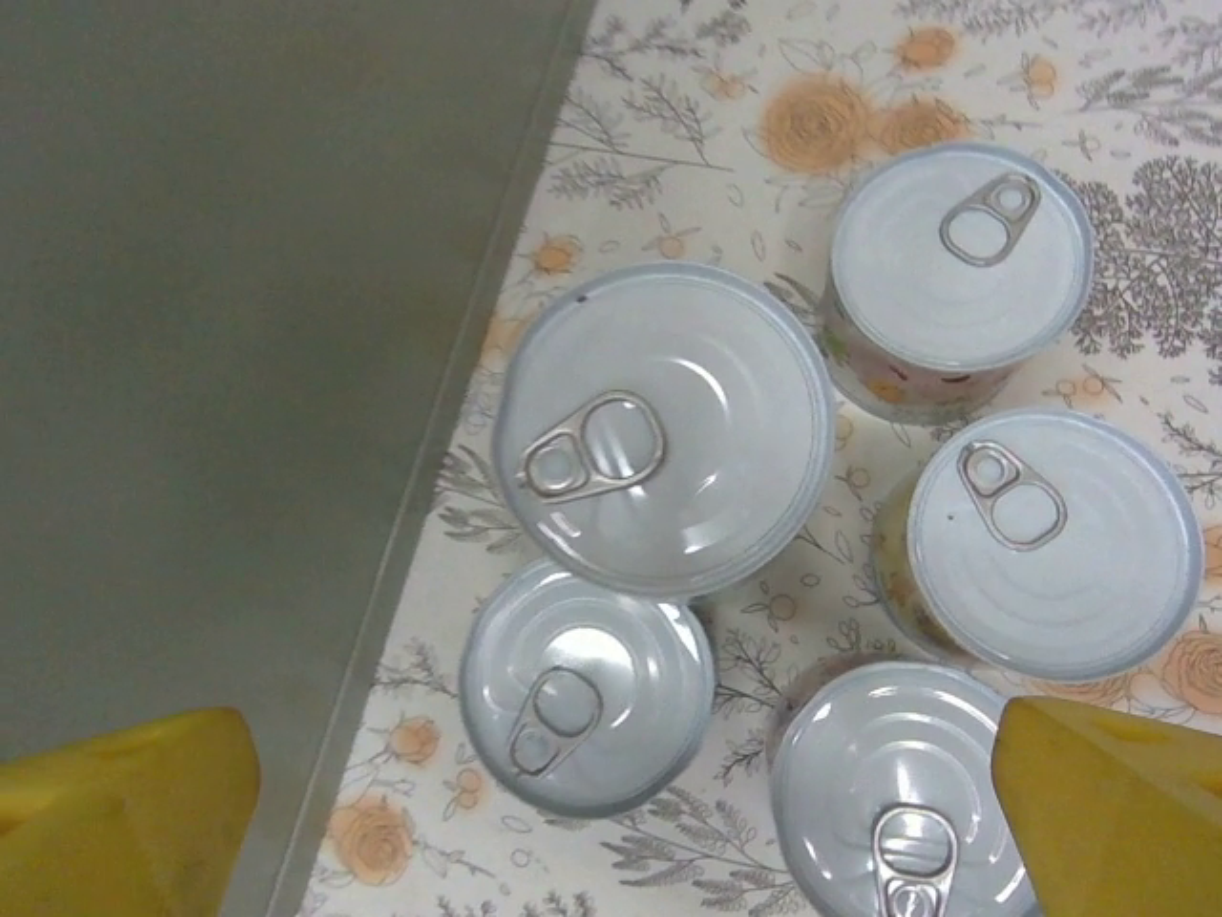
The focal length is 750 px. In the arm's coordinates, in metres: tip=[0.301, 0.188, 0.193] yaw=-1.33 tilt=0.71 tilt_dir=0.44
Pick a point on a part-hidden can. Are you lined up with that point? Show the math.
Part-hidden can: at (892, 830)
Spot straight below the gripper: (694, 692)
Gap right in the image: about 0.050 m
Gap up in the image: about -0.035 m
Image right, in the arm's axes = (cos(yaw), sin(yaw)) = (cos(-1.33), sin(-1.33)) = (0.238, -0.971)
Image up, in the arm's axes = (-sin(yaw), cos(yaw)) = (0.971, 0.238)
Move = gap right * image right + gap up * image up = 0.050 * (0.238, -0.971) + (-0.035) * (0.971, 0.238) = (-0.022, -0.057) m
Goal = tip + move = (0.301, 0.188) + (-0.022, -0.057) = (0.279, 0.131) m
Length of the move = sqrt((-0.022)^2 + (-0.057)^2) = 0.061 m
Lined up (within 0.02 m)? 0.061 >= 0.02, so no
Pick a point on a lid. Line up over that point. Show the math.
Lid: at (1054, 535)
Spot straight below the gripper: (694, 692)
Gap right in the image: about 0.099 m
Gap up in the image: about 0.039 m
Image right, in the arm's axes = (cos(yaw), sin(yaw)) = (cos(-1.33), sin(-1.33)) = (0.238, -0.971)
Image up, in the arm's axes = (-sin(yaw), cos(yaw)) = (0.971, 0.238)
Move = gap right * image right + gap up * image up = 0.099 * (0.238, -0.971) + 0.039 * (0.971, 0.238) = (0.061, -0.087) m
Goal = tip + move = (0.301, 0.188) + (0.061, -0.087) = (0.362, 0.101) m
Length of the move = sqrt(0.061^2 + (-0.087)^2) = 0.106 m
Lined up before the move (within 0.02 m)? 0.106 >= 0.02, so no
